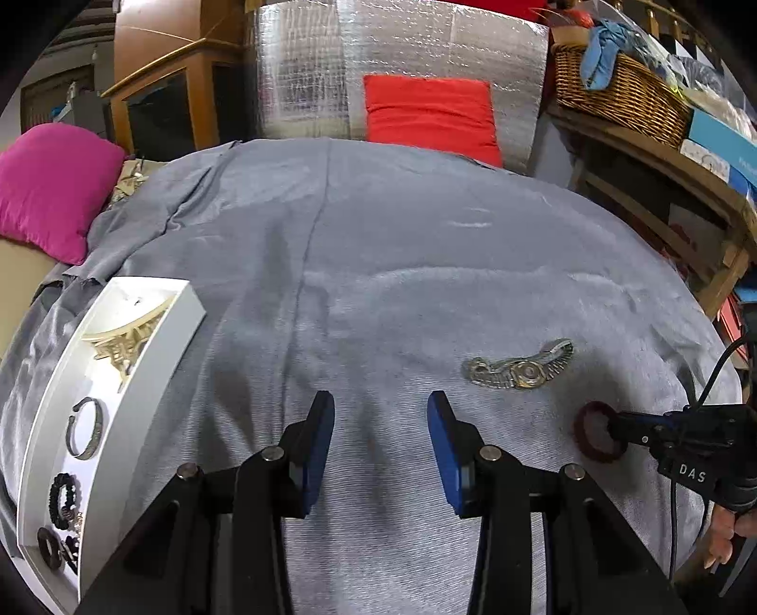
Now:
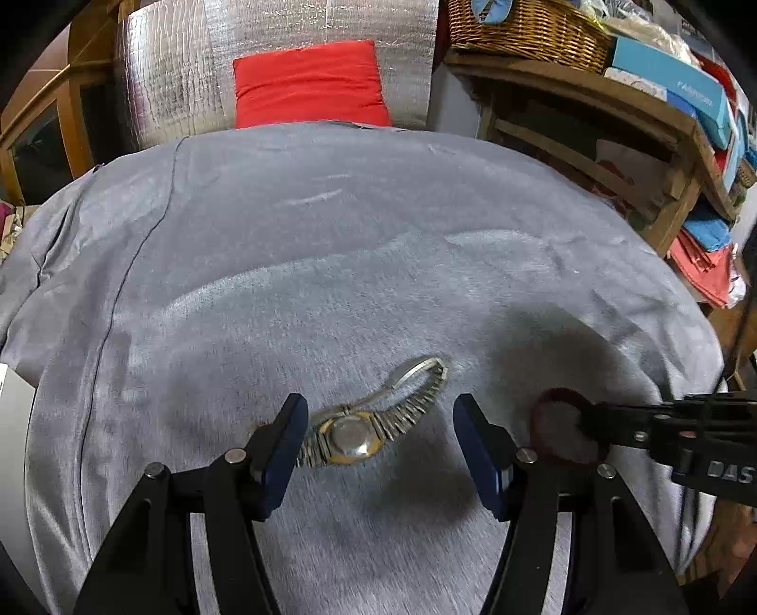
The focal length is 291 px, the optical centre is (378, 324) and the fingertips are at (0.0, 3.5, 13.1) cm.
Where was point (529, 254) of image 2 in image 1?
[613, 295]
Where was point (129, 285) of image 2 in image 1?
[315, 252]
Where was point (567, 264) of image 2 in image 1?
[637, 307]
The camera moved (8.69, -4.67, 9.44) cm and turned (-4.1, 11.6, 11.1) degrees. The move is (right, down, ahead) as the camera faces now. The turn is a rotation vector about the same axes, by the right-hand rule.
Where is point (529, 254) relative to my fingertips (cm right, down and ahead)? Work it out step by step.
Match in image 1: (613, 295)
Lens distortion: too large to triangulate
Depth by eye ≈ 23.0 cm
Right of the camera ≈ 13.6 cm
Down from the camera ≈ -6.3 cm
Offset = (right, down, depth) − fingertips = (13.6, -6.3, 23.0) − (0.0, 3.5, 13.1) = (13.6, -9.8, 9.9) cm
Between the fingers? no
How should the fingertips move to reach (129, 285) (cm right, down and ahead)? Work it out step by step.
Match in image 1: (315, 252)
Lens distortion: too large to triangulate
Depth by eye ≈ 20.3 cm
Right of the camera ≈ -24.1 cm
Down from the camera ≈ -3.8 cm
Offset = (right, down, depth) − fingertips = (-24.1, -3.8, 20.3) − (0.0, 3.5, 13.1) = (-24.1, -7.3, 7.2) cm
Between the fingers? no
